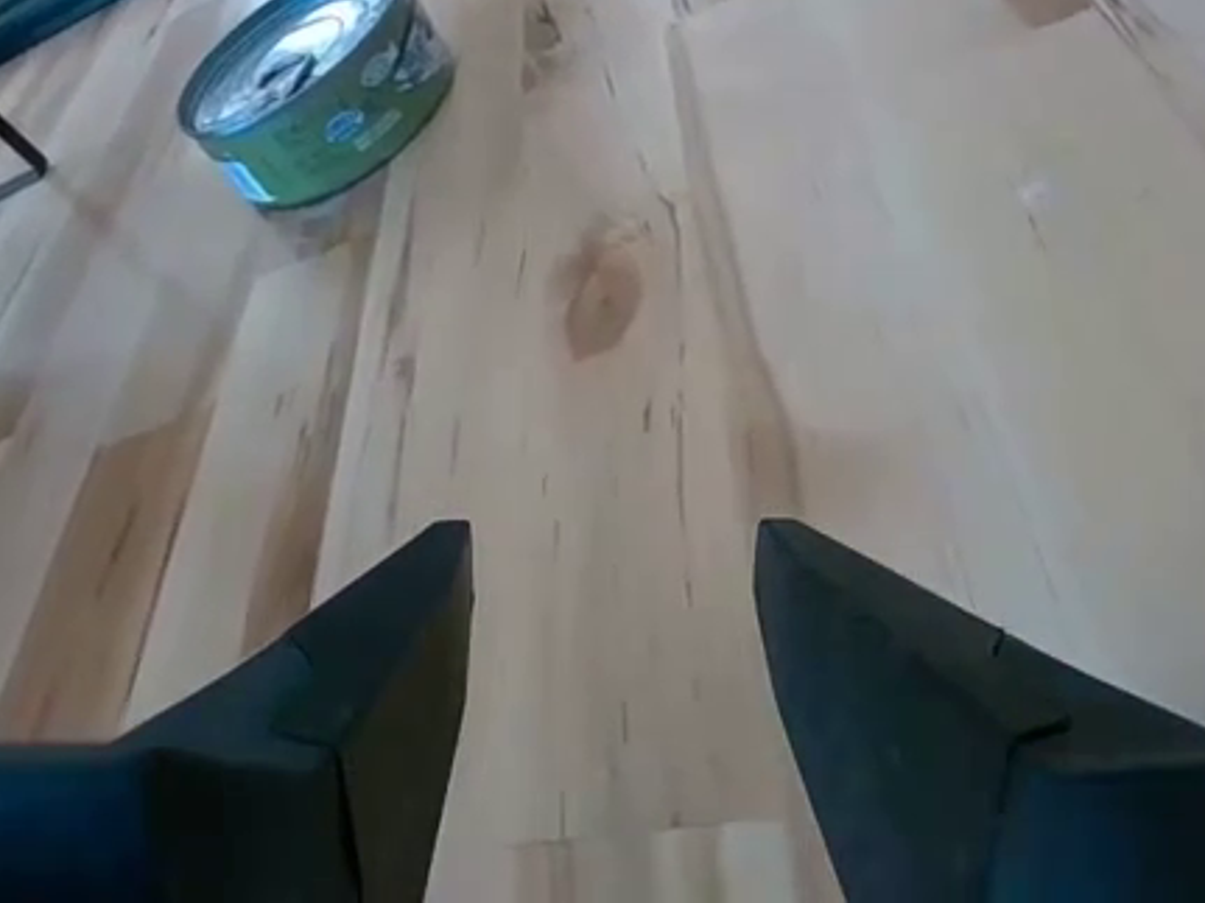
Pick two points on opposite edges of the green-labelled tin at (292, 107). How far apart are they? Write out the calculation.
Actual span: about 7.5 cm
Edges: (218, 163), (417, 14)
Apparent span = sqrt((417 - 218)^2 + (163 - 14)^2) = 249 px
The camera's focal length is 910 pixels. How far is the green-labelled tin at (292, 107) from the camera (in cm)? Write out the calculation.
Distance from the camera = focal length * actual span / apparent span = 910 * 7.5 / 249 = 27.4 cm
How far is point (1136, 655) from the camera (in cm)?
11.3
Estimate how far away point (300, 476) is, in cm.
20.6
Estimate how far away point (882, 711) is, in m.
0.07
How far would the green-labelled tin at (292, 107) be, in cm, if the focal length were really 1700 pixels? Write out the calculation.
Distance from the camera = focal length * actual span / apparent span = 1700 * 7.5 / 249 = 51.2 cm
